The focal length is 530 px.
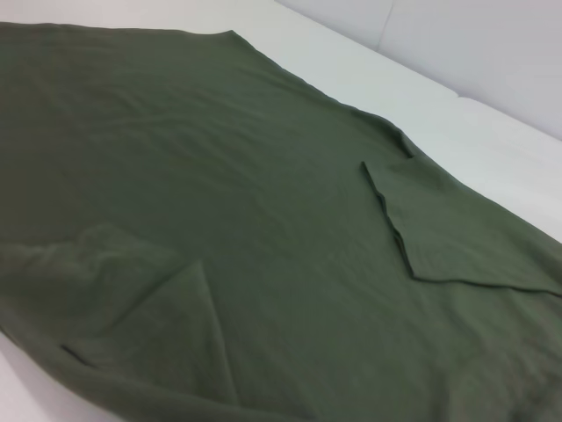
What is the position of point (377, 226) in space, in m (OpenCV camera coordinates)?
(0.085, 0.010, 0.447)

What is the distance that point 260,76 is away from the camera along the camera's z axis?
69.9 cm

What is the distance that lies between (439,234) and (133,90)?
332 mm

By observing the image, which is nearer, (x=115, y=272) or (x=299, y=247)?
(x=115, y=272)

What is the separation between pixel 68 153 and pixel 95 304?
0.169 metres

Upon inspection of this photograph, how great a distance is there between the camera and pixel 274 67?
0.744 metres

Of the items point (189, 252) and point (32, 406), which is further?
point (189, 252)

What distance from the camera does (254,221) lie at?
0.404m

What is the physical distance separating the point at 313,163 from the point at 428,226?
0.124 metres

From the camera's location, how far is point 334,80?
78.1cm

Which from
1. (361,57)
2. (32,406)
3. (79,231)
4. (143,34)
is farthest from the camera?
(361,57)

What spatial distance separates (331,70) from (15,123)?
50.5cm

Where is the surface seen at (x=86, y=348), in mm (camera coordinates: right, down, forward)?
(-93, 66, 266)

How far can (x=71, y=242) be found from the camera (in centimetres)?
32.8

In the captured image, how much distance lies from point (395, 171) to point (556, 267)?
0.562 feet

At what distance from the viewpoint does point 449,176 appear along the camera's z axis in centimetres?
56.8

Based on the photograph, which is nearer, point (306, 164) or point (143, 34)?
point (306, 164)

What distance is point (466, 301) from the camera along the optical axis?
38.8 cm

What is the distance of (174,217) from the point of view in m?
0.380

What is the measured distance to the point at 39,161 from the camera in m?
0.395

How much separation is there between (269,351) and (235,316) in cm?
3.0

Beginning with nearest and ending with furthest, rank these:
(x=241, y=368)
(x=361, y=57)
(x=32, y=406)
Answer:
(x=32, y=406) < (x=241, y=368) < (x=361, y=57)

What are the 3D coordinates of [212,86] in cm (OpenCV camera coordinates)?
(-7.3, -14.8, 62.0)
